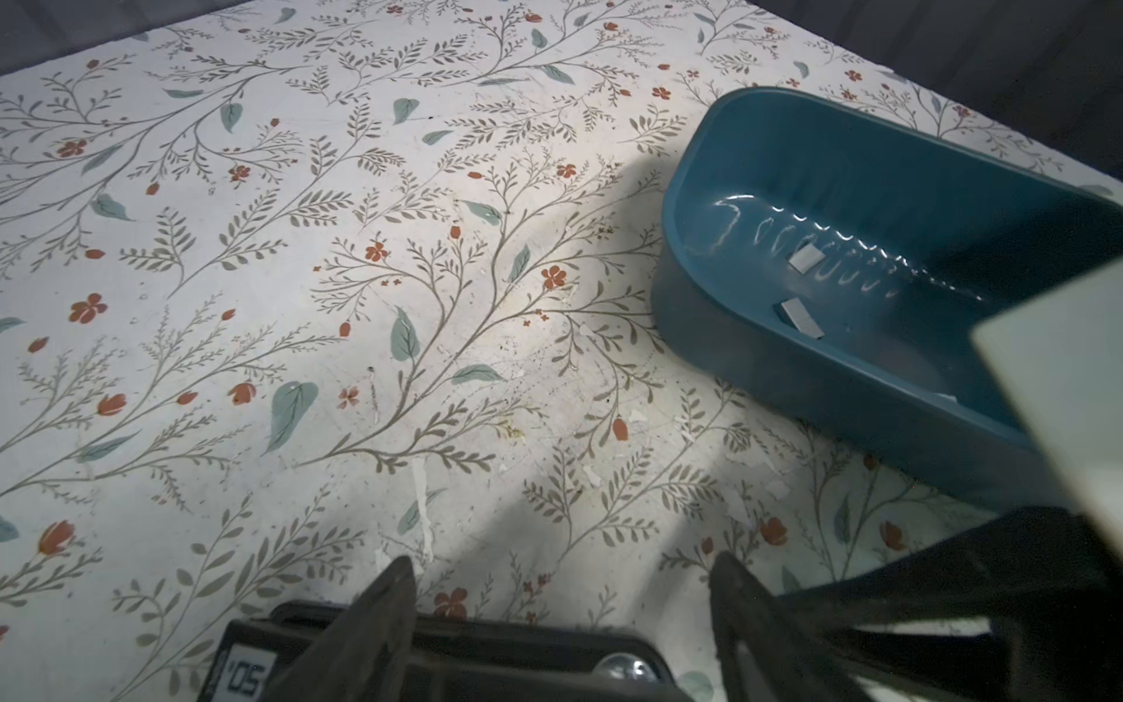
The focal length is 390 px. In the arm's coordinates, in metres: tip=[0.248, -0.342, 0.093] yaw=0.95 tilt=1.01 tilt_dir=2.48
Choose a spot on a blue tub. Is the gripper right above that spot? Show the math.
Blue tub: at (759, 152)
Where the gripper would land: (547, 590)
Offset right in the image ≈ 0.130 m
Offset up in the image ≈ 0.222 m
Image right, in the arm's axes = (cos(yaw), sin(yaw)) = (cos(0.95), sin(0.95)) = (0.582, 0.813)
Image up, in the arm's axes = (-sin(yaw), cos(yaw)) = (-0.813, 0.582)
Move = offset right × image right + offset up × image up = 0.130 × (0.582, 0.813) + 0.222 × (-0.813, 0.582) = (-0.105, 0.235) m
New position = tip + move = (0.248, -0.342) + (-0.105, 0.235) = (0.143, -0.107) m
Length of the move = √((-0.105)² + 0.235²) = 0.257 m
Lined up (within 0.02 m)? 0.257 ≥ 0.02, so no
